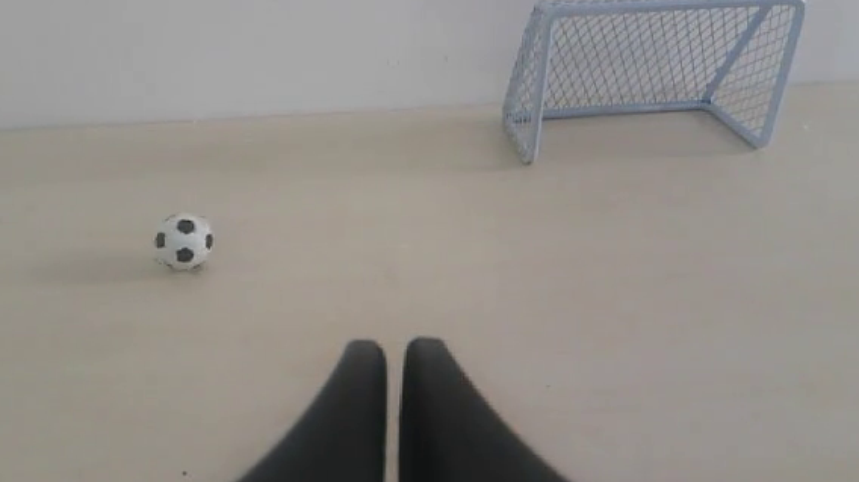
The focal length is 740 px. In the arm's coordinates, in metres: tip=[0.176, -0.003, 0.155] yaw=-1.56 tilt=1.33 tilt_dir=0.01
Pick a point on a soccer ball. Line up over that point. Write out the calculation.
Soccer ball: at (182, 241)
Spot straight below the gripper: below the image
Offset right in the image ≈ -0.138 m
Offset up in the image ≈ 0.304 m
Image right, in the arm's axes = (cos(yaw), sin(yaw)) = (cos(-1.56), sin(-1.56)) = (0.011, -1.000)
Image up, in the arm's axes = (-sin(yaw), cos(yaw)) = (1.000, 0.011)
Move = offset right × image right + offset up × image up = -0.138 × (0.011, -1.000) + 0.304 × (1.000, 0.011) = (0.302, 0.141) m
Goal = tip + move = (0.176, -0.003) + (0.302, 0.141) = (0.478, 0.138) m
Length of the move = √(0.302² + 0.141²) = 0.333 m
Lined up to begin with (within 0.02 m)? 0.333 ≥ 0.02, so no
